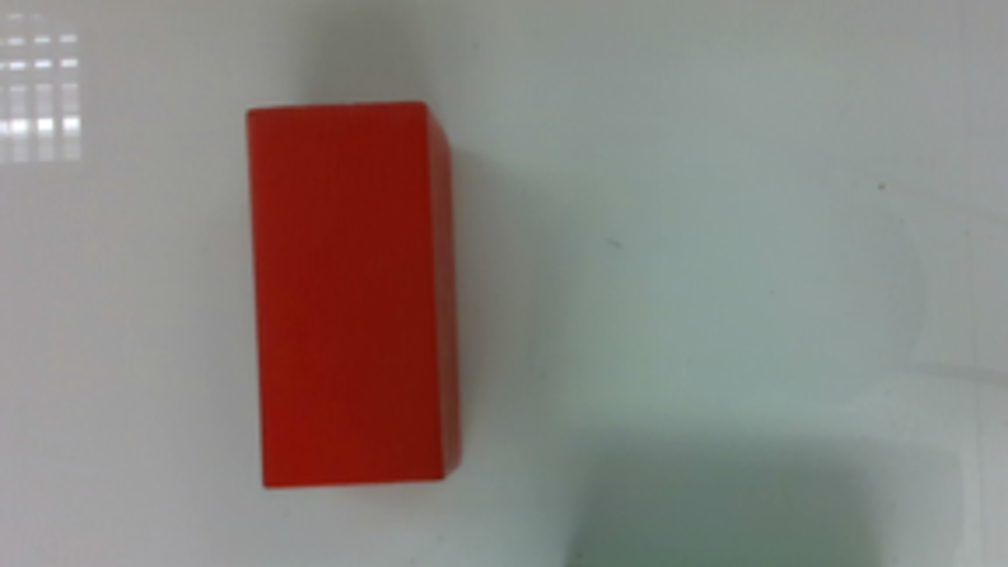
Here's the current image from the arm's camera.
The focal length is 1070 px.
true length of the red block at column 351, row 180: 5.9 cm
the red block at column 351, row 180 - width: 3.2 cm
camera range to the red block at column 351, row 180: 16.6 cm
